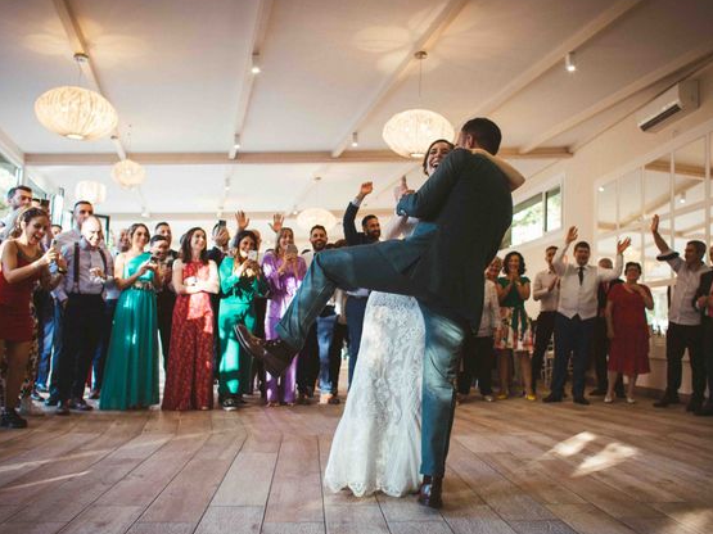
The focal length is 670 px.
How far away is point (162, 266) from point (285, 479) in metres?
3.16

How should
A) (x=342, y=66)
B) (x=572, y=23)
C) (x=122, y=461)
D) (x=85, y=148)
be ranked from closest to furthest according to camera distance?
1. (x=122, y=461)
2. (x=572, y=23)
3. (x=342, y=66)
4. (x=85, y=148)

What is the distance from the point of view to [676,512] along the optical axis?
2.19m

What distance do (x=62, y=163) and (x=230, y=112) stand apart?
3.88 metres

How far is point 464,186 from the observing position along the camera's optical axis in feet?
7.19

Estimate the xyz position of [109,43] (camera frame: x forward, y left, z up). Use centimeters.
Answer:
(670, 245, 223)

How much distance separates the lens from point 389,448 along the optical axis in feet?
7.98

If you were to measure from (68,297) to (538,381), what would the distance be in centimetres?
613

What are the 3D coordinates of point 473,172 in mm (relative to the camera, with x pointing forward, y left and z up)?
(2205, -387, 312)

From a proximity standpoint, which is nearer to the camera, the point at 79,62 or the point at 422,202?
the point at 422,202

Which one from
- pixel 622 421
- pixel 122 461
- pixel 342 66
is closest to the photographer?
pixel 122 461

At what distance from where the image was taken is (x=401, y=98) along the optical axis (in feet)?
27.2

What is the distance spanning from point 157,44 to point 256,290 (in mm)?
3006

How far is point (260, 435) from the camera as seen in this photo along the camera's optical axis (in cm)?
376

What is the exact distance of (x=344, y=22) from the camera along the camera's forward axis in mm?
6170

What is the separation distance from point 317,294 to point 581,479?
137cm

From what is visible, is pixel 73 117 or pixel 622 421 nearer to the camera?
pixel 622 421

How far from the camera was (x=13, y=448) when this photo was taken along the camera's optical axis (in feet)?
10.5

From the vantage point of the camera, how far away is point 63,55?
7.00 m

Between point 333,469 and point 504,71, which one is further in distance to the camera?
point 504,71

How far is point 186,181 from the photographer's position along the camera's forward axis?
1324cm

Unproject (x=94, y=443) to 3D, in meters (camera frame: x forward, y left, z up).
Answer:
(3.38, 1.32, -0.89)

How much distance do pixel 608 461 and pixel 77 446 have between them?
8.42 ft
